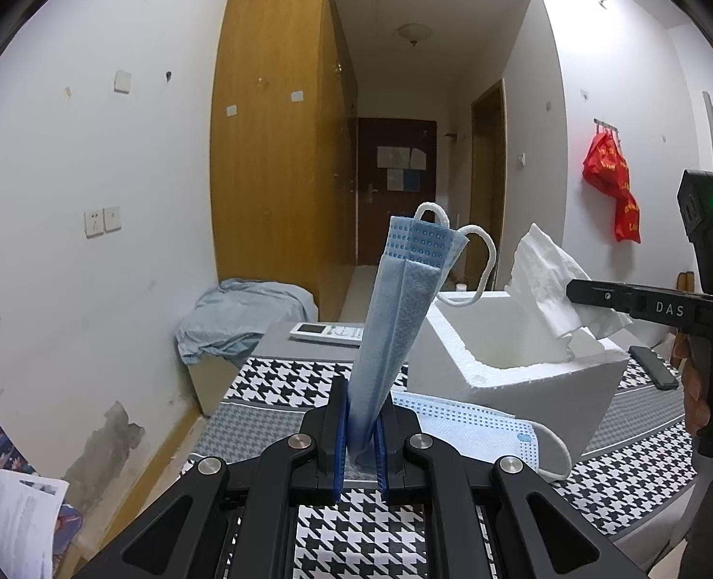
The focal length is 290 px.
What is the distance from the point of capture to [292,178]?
52.99 inches

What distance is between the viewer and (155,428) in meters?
0.907

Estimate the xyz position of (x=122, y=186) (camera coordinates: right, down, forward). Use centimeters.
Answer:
(-83.2, -38.5, 75.3)

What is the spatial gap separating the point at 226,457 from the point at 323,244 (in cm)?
145.2

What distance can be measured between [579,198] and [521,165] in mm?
603

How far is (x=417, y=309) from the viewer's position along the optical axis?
8.3 centimetres

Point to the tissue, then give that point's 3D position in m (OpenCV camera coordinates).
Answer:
(547, 281), at (0.157, -0.009, 0.206)

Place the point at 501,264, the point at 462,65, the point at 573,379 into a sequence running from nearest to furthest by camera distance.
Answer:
the point at 573,379, the point at 501,264, the point at 462,65

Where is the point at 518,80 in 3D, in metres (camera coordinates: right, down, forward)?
(1.089, -1.447, 1.394)

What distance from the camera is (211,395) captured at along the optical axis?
3.802 feet

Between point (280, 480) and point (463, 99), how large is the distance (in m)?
3.555

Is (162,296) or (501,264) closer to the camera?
(162,296)

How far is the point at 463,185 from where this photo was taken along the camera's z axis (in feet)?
9.636

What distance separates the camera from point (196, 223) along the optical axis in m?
1.281

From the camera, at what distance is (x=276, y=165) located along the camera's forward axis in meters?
1.327

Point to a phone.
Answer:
[654,367]

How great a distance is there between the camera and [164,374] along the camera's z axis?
1.027m

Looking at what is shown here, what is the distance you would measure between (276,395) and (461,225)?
3.077m

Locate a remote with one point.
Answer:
(327, 333)

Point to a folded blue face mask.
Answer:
[398,305]

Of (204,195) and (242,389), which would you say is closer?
(242,389)

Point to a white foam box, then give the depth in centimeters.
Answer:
(522, 386), 16.1 centimeters
